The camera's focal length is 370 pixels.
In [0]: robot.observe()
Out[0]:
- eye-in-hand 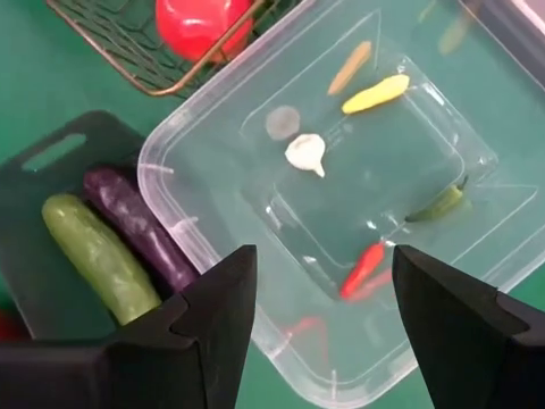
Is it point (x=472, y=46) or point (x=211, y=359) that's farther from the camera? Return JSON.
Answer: {"answer": "point (x=472, y=46)"}
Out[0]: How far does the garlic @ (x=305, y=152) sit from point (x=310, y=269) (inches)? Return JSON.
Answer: {"answer_in": 4.2}
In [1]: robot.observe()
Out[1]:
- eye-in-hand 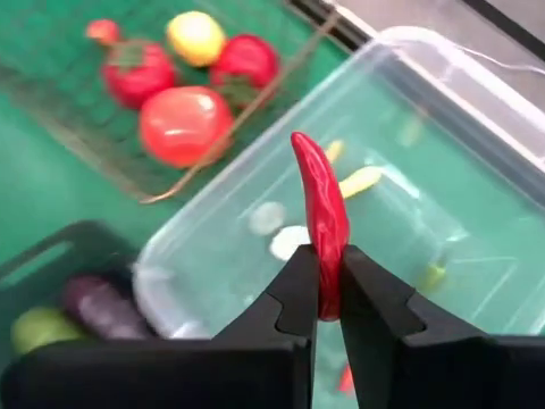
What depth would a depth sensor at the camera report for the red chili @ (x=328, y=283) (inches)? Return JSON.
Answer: {"answer_in": 3.9}
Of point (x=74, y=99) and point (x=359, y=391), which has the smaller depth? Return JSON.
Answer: {"answer": "point (x=359, y=391)"}
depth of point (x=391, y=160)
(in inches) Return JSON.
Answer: {"answer_in": 15.0}
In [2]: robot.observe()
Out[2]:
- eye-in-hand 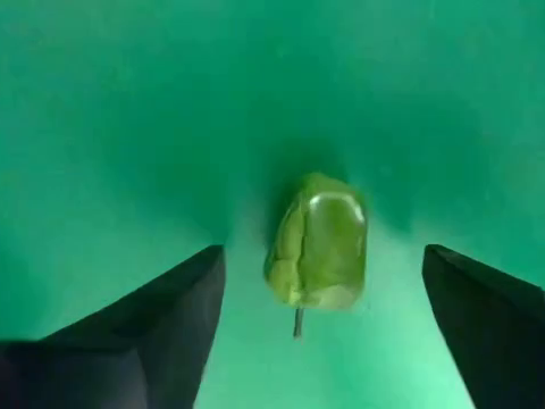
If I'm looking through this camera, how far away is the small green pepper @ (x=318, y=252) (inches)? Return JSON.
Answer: {"answer_in": 3.8}
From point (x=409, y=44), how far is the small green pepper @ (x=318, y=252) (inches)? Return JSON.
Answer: {"answer_in": 2.4}
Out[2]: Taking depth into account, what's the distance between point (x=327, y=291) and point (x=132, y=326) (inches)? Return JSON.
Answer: {"answer_in": 2.1}
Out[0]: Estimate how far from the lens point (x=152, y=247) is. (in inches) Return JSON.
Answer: {"answer_in": 13.0}
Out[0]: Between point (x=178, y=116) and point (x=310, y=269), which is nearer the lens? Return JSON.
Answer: {"answer": "point (x=178, y=116)"}
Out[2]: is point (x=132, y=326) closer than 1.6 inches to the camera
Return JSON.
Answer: {"answer": false}
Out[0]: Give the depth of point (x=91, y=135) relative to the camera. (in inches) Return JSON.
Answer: {"answer_in": 12.5}
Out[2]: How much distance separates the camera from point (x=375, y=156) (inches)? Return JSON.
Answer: {"answer_in": 4.3}
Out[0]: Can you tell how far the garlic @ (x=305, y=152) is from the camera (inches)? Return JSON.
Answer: {"answer_in": 13.1}
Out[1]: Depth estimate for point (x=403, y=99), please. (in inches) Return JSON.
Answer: {"answer_in": 15.8}
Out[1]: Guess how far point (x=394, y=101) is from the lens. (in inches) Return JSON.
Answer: {"answer_in": 15.8}
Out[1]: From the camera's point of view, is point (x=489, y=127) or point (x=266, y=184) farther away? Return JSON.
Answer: {"answer": "point (x=489, y=127)"}
